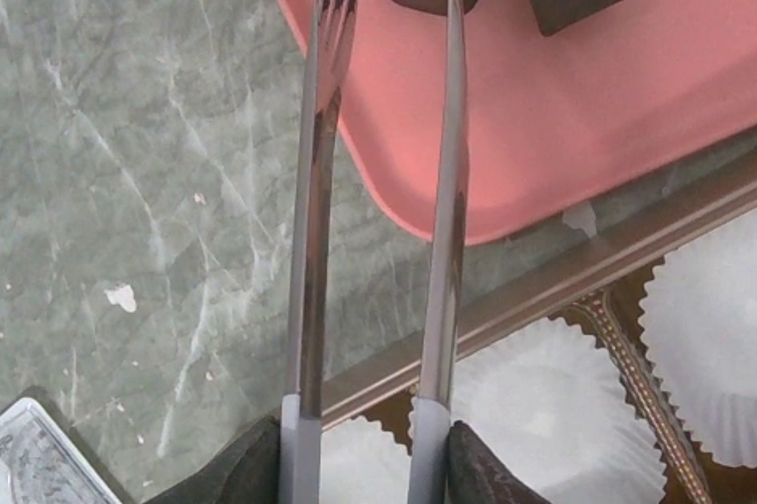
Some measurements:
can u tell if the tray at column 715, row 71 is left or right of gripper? right
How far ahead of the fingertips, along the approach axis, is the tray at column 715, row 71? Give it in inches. 4.7 inches
